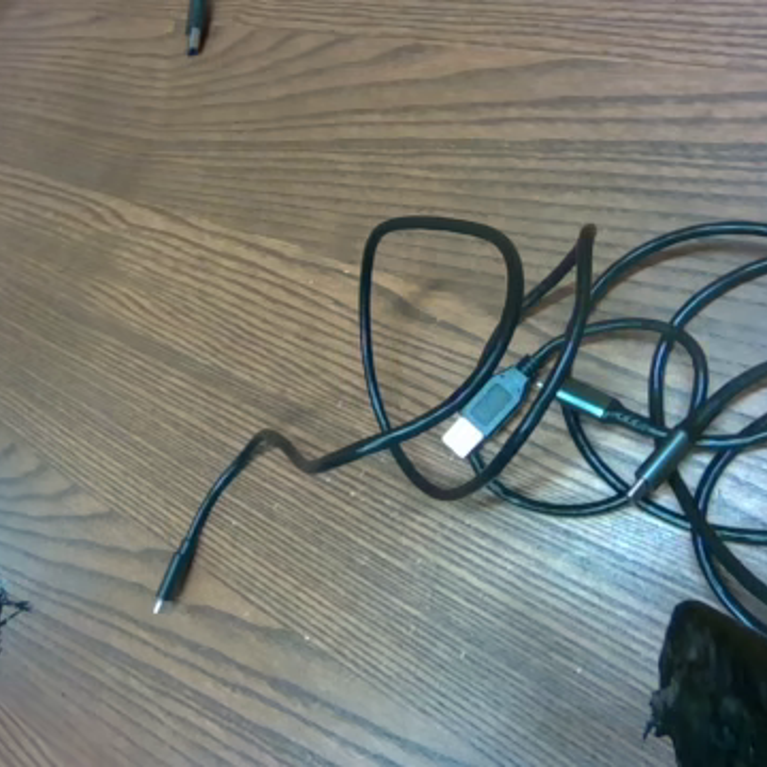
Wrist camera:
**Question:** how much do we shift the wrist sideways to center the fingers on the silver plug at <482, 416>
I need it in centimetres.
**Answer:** Right by 6 centimetres

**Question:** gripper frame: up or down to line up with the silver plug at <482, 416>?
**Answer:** Down

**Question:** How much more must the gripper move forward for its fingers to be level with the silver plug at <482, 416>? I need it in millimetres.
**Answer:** About 173 millimetres

